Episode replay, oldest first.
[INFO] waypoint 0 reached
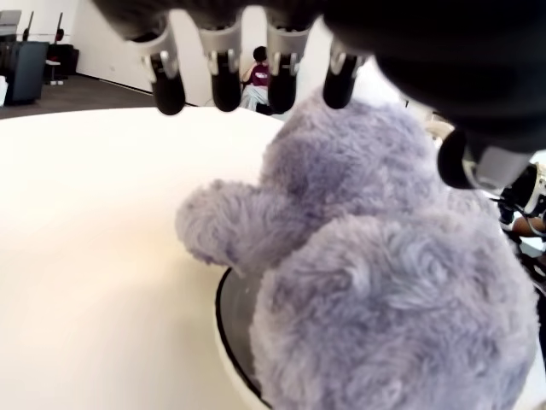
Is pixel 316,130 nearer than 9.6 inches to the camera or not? Yep
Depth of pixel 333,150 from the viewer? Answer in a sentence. Pixel 333,150 has a depth from the camera of 6 inches.
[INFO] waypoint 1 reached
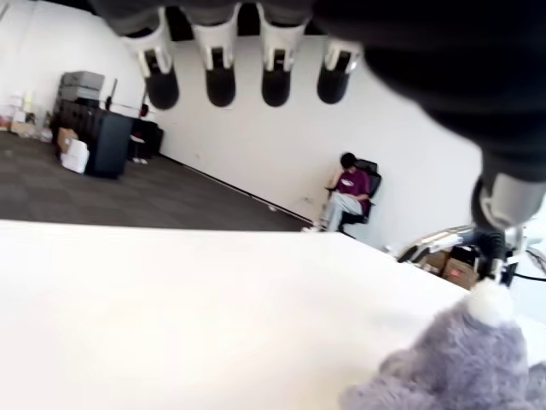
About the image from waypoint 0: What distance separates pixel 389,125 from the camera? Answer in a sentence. Pixel 389,125 lies at roughly 6 inches from the camera.
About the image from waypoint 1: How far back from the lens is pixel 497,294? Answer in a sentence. Along the camera's viewing axis, pixel 497,294 is 7 inches out.
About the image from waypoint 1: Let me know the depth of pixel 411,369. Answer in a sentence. Pixel 411,369 sits 8 inches from the camera.
